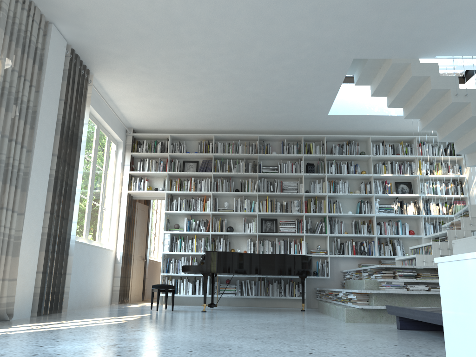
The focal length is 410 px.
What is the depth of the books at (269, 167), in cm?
783.2
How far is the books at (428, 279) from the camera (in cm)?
528.4
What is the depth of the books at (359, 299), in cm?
475.7
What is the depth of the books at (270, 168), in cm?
782.2
